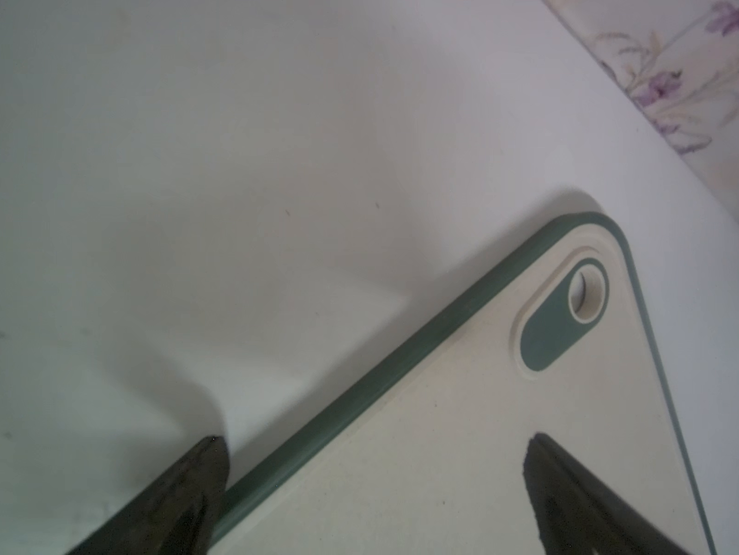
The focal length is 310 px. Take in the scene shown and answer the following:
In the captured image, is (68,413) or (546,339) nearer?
(68,413)

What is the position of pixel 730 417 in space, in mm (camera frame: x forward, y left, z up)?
(222, -269, -97)

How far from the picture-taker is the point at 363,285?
0.115 meters

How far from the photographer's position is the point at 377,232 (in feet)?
0.383

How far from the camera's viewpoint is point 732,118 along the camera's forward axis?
17.5 centimetres

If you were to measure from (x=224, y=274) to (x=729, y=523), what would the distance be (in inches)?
15.27

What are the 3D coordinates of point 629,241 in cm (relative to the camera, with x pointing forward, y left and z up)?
(17.3, -14.9, 1.9)

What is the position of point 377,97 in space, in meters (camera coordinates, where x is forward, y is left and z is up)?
(0.116, -0.003, 0.063)

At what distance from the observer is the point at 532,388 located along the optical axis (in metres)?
0.147

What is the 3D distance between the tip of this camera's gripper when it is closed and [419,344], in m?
0.041

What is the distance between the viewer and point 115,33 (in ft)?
0.286

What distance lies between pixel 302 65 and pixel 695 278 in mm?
269

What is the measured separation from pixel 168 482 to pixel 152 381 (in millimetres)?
30

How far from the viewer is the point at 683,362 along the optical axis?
0.648 ft

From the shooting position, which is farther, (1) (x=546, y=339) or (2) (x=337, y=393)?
(1) (x=546, y=339)

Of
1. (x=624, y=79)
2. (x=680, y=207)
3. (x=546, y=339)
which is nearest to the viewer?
(x=546, y=339)

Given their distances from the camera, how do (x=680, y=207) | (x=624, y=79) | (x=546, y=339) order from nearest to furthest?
(x=546, y=339) → (x=624, y=79) → (x=680, y=207)

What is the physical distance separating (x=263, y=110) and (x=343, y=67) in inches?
1.31

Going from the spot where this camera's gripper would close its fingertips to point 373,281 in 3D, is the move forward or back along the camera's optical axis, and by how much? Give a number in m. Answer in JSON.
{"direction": "forward", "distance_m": 0.021}

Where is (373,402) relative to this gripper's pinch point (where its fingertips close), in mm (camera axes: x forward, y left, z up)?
(21, 2, 6)

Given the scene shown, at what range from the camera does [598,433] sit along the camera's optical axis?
0.167m

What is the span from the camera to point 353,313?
0.114 meters

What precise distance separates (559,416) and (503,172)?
11.7 centimetres

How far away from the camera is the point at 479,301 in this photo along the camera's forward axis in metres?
0.132

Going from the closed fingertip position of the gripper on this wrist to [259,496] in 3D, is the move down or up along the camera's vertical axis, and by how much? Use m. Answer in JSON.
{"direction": "down", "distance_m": 0.018}

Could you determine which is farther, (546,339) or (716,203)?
(716,203)

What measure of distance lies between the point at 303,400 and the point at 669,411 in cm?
23.6
